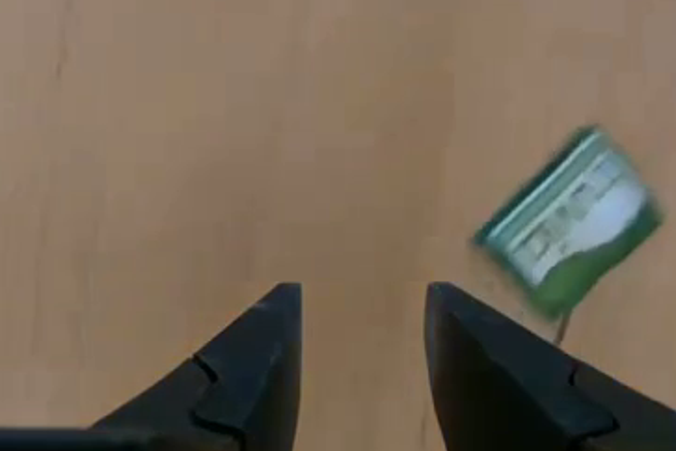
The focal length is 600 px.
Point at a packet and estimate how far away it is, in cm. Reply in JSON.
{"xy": [568, 222], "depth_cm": 19.2}
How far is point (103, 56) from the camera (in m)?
0.18
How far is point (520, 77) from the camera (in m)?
0.19
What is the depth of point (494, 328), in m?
0.08
